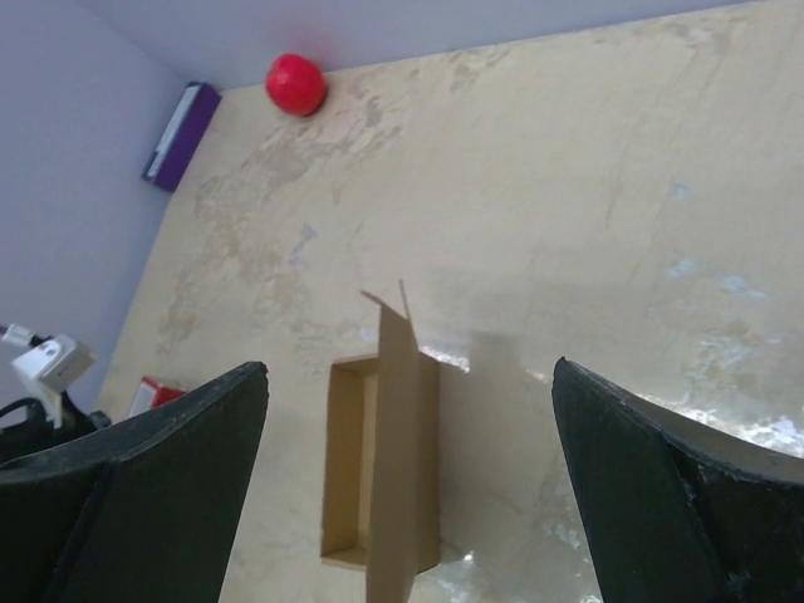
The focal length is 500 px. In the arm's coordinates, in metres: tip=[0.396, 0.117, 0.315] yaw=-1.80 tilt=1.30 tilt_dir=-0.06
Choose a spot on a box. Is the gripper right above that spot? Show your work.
Box: pixel (381, 474)
Going straight down, the gripper lands at: (601, 452)
Error right in the picture ~ -0.099 m
Error up in the picture ~ -0.022 m
Picture right, in the arm's axes = (cos(yaw), sin(yaw)) = (cos(-1.80), sin(-1.80)) = (-0.227, -0.974)
Picture up, in the arm's axes = (-sin(yaw), cos(yaw)) = (0.974, -0.227)
Move = error right * picture right + error up * picture up = -0.099 * (-0.227, -0.974) + (-0.022) * (0.974, -0.227) = (0.001, 0.101) m
Target = tip + move = (0.396, 0.117) + (0.001, 0.101) = (0.397, 0.218) m
Length of the move = sqrt(0.001**2 + 0.101**2) = 0.101 m
Lined up (within 0.02 m)? 0.101 >= 0.02, so no
